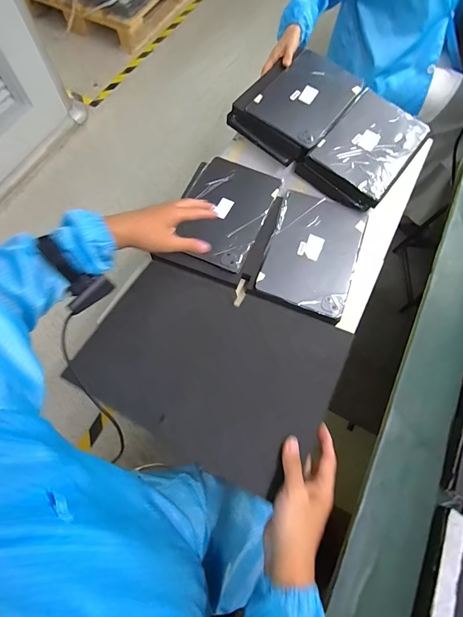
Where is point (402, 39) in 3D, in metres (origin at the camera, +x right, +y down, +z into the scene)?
(0.455, -0.714, 0.847)

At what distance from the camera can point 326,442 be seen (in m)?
0.415

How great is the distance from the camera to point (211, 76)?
1.665 metres

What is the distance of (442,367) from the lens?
46.4cm

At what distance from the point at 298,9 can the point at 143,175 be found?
1.048 metres

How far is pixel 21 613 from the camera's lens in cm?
18.4

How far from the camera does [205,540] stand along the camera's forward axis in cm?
49.2

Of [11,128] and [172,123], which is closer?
[11,128]

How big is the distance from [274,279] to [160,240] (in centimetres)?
23.5

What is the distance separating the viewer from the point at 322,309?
590mm

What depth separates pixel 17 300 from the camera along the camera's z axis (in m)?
0.380

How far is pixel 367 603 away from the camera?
1.199 ft

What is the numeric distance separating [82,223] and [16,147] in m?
1.269

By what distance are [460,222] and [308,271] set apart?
269 mm

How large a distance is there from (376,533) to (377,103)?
83.0 cm

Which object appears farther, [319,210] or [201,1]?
[201,1]

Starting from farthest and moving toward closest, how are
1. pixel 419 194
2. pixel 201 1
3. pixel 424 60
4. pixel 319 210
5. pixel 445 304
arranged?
pixel 201 1 > pixel 419 194 > pixel 424 60 > pixel 319 210 > pixel 445 304

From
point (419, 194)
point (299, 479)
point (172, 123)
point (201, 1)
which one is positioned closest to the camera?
point (299, 479)

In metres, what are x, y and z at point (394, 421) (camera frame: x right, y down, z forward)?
(0.223, 0.155, 0.437)

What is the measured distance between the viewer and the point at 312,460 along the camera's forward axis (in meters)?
0.428

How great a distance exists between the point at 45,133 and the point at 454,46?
1.522 meters

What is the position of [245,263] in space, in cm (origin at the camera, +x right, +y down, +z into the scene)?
(2.8, -8.6, 61.9)

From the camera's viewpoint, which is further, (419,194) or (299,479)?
(419,194)
